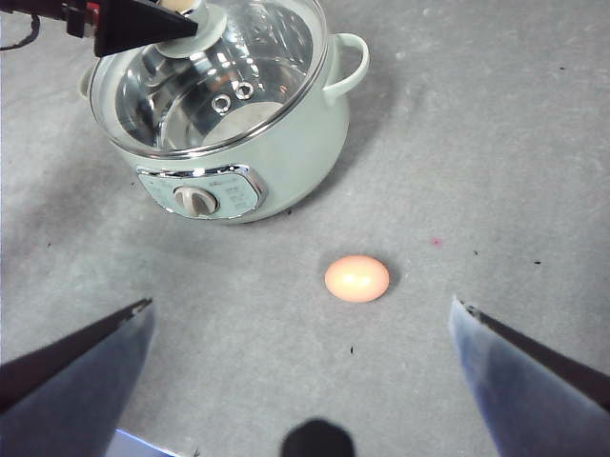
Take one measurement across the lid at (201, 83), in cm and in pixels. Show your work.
Physical span ≈ 22.2 cm
Edges: (108, 134), (324, 18)
Apparent span = √((324 - 108)² + (134 - 18)²) = 245 px
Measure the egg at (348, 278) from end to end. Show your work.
Physical span ≈ 5.8 cm
Edges: (325, 278), (389, 278)
Apparent span = 389 - 325 = 64 px
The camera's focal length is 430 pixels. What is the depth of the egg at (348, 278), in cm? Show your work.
Distance from the camera = focal length · physical span / apparent span = 430 · 5.8 / 64 = 39.0 cm
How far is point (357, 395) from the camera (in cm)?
37.0
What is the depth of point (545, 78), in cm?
48.0
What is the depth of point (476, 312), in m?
0.123
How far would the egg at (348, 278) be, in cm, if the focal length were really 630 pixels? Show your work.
Distance from the camera = focal length · physical span / apparent span = 630 · 5.8 / 64 = 57.1 cm
